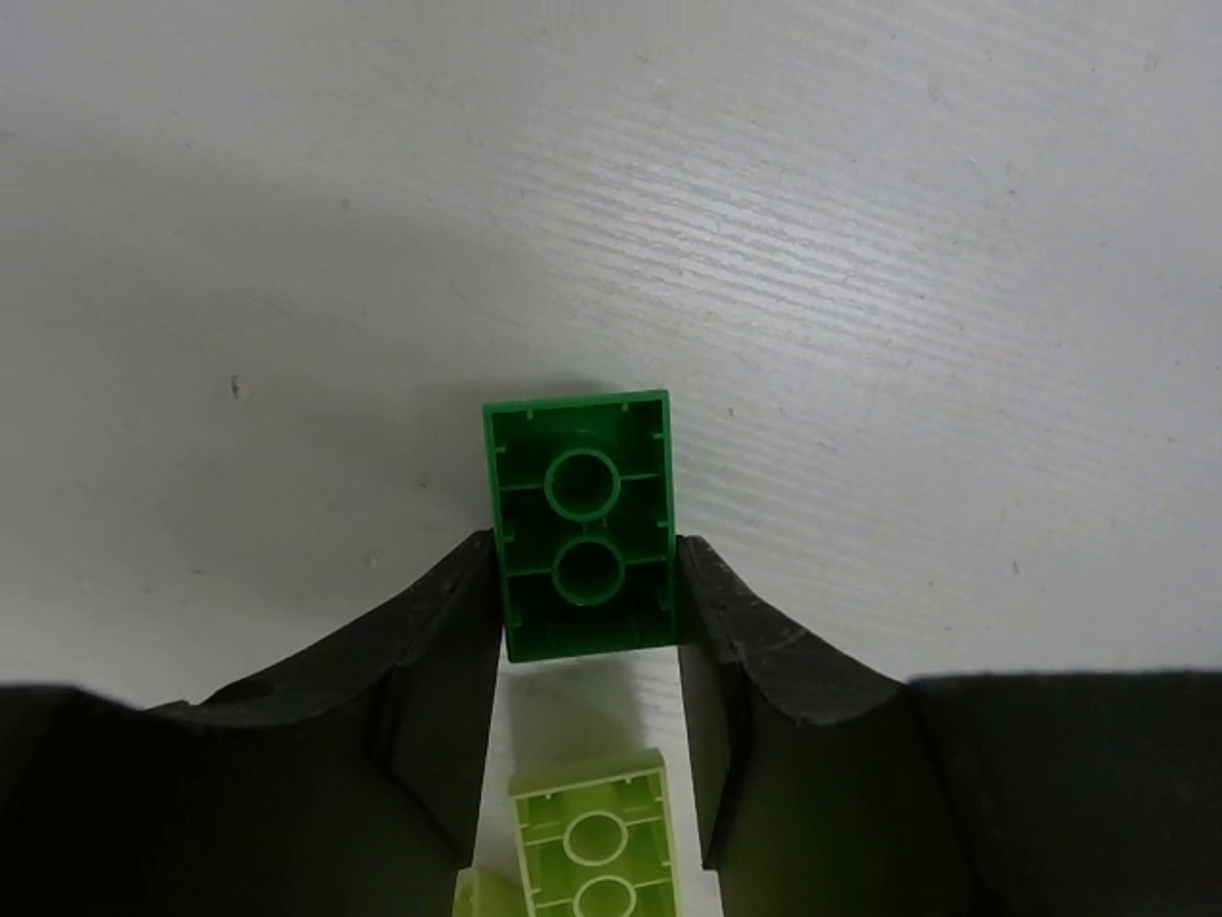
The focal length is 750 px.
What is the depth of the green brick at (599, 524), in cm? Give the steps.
Real size ≈ 3.2 cm
Edges: (496, 533), (673, 519)
Size in the image = √((673 - 496)² + (533 - 519)²) = 178 px
Depth = focal length × real size / size in the image = 750 × 3.2 / 178 = 13.5 cm
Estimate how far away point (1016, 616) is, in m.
0.177
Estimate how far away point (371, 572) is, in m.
0.152
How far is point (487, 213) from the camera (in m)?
0.139
